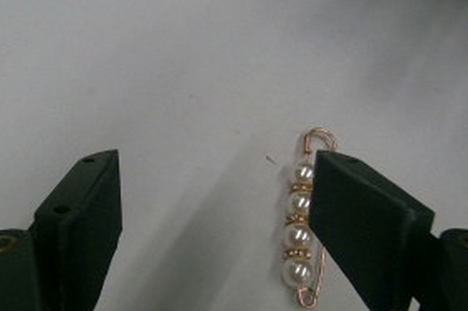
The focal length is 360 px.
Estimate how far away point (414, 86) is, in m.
0.18
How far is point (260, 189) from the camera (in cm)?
14.8
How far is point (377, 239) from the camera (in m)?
0.08
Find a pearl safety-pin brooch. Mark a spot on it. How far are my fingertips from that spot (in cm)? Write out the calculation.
Where the fingertips would meet: pixel (225, 180), depth: about 11.2 cm
Pearl safety-pin brooch: pixel (301, 278), depth: about 13.3 cm
Ahead = object depth - fingertip depth = 13.3 - 11.2 = 2.1 cm
Right of the fingertips: about 3.0 cm
Down from the fingertips: about 3.7 cm
Straight-line distance = sqrt(ahead^2 + right^2 + down^2) = sqrt(2.1^2 + 3.0^2 + 3.7^2) = 5.2 cm
